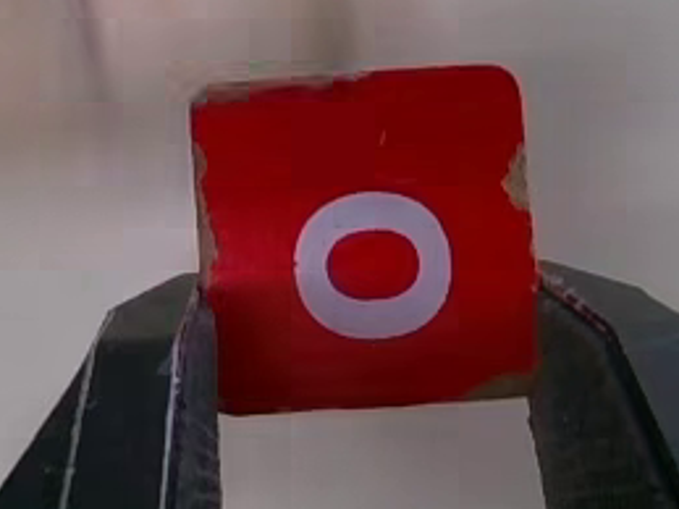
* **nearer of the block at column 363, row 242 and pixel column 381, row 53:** The block at column 363, row 242
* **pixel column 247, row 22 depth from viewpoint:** 0.134 metres
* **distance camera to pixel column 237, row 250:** 0.095 metres
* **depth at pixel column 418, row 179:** 0.095 metres
